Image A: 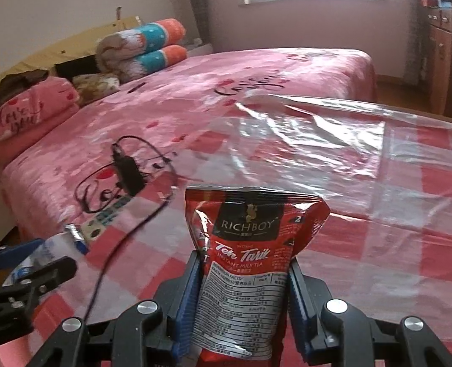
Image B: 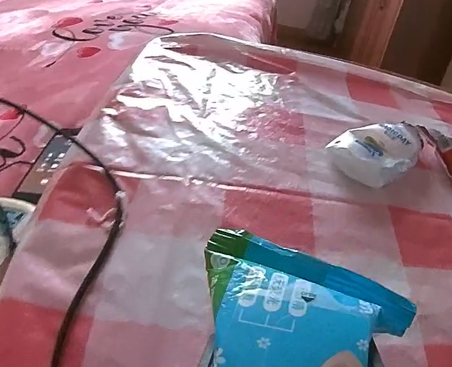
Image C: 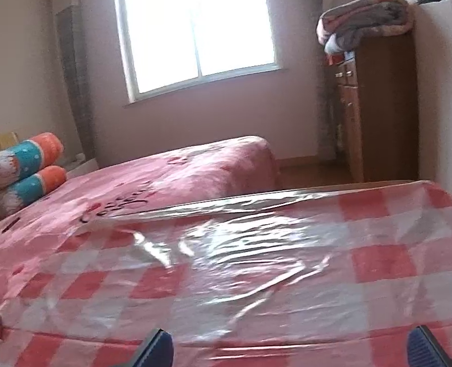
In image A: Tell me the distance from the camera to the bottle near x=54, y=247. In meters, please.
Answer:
0.171
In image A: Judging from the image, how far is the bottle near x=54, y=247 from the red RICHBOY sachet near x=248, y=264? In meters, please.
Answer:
0.163
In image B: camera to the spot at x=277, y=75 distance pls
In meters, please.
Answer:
0.393
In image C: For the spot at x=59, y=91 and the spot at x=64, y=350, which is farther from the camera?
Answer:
spot at x=59, y=91
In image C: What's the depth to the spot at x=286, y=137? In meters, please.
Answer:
2.612
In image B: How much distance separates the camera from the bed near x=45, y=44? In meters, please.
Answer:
0.736
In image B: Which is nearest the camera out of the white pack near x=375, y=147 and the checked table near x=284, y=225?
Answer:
checked table
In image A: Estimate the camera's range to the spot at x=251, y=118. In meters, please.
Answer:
0.440
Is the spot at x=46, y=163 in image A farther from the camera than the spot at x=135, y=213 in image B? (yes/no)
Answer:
Yes.
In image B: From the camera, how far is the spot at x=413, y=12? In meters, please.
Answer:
1.347
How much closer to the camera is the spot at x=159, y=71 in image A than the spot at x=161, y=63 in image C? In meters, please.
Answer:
0.958
